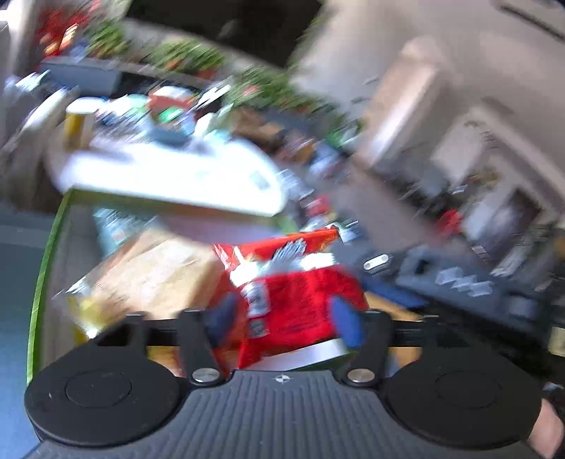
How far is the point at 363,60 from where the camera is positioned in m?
2.38

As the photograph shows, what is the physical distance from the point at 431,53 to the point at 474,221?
11.139 ft

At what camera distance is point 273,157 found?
2.25 meters

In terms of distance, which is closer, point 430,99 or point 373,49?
point 373,49

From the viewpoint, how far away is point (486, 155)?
3.80 m

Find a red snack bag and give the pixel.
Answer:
[296,300]

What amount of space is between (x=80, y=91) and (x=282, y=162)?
177.9 cm

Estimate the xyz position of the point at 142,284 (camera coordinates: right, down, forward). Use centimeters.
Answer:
(-8.9, 3.0, 14.8)

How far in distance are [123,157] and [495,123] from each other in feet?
17.83

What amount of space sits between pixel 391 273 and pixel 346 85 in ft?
10.03

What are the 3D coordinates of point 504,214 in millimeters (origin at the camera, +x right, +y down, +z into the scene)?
(4344, -428, 3823)

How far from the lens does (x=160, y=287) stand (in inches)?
6.12

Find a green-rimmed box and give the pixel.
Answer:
(40, 275)

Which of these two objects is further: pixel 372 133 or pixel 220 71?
pixel 372 133

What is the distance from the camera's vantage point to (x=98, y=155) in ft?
1.61

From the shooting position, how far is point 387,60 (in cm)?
250.3

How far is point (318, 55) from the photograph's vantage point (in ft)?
6.99

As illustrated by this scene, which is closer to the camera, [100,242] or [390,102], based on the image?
[100,242]

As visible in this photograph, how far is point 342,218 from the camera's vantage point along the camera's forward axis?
1067 millimetres

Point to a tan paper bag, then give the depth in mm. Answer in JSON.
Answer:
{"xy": [155, 275], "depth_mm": 161}
